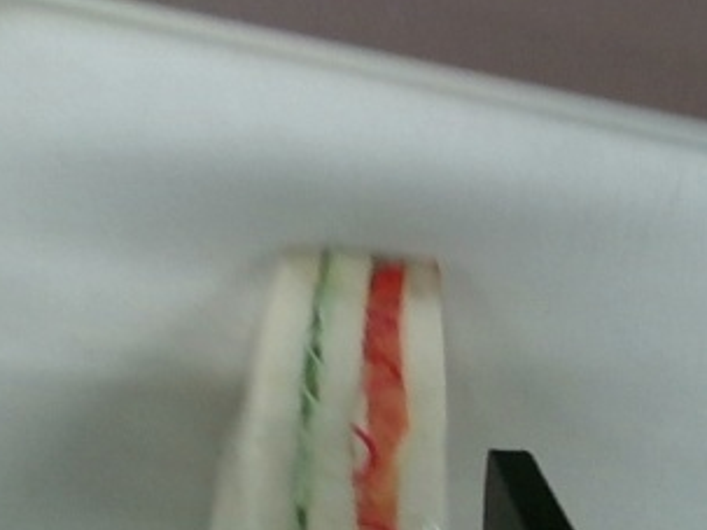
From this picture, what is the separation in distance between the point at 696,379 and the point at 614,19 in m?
0.114

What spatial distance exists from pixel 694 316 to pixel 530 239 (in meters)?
0.057

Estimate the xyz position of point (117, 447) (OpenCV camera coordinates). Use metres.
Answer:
(-0.072, 0.055, 0.277)

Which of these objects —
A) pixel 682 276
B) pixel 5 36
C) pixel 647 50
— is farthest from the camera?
pixel 682 276

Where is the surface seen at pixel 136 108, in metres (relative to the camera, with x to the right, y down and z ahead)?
(-0.062, -0.045, 0.252)

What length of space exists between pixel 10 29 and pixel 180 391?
0.117m

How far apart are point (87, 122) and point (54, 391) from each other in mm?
82

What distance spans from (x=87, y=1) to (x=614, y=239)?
0.557 ft

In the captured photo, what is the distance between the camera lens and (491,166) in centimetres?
26.9

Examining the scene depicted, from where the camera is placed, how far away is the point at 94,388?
27.2 centimetres

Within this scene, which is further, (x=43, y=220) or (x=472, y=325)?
(x=472, y=325)

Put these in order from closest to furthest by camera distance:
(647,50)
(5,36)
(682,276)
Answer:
1. (5,36)
2. (647,50)
3. (682,276)

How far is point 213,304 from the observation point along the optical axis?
26.9 centimetres

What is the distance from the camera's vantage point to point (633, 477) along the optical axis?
299mm

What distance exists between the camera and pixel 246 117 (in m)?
0.256

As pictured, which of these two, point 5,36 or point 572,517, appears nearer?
point 5,36

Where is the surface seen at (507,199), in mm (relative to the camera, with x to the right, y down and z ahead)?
(45, -20, 272)

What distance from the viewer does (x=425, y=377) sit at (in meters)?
0.233

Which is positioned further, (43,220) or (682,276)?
(682,276)

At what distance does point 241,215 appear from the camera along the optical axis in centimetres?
26.3

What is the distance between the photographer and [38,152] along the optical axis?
0.252 metres

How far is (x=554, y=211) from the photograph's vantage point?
0.900ft

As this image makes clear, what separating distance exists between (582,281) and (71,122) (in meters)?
0.159
